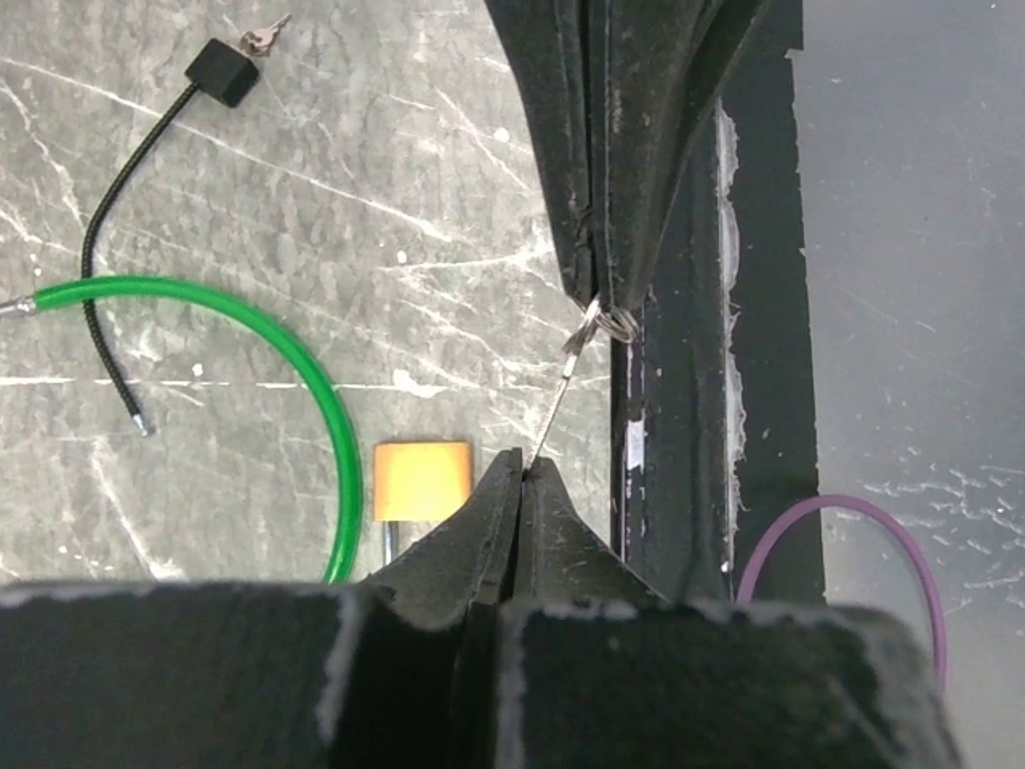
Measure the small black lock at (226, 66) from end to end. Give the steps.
Real size ~ 3.4 cm
Opposite edges: (208, 94), (238, 50)
Size in the image = sqrt((238 - 208)**2 + (94 - 50)**2) = 53 px
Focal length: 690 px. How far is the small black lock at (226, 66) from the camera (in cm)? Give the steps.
Distance from the camera = focal length * real size / size in the image = 690 * 3.4 / 53 = 44.3 cm
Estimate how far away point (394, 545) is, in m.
0.407
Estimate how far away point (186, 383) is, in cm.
42.1
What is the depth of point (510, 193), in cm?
45.2
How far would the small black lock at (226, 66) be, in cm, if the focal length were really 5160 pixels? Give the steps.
Distance from the camera = focal length * real size / size in the image = 5160 * 3.4 / 53 = 331.0 cm
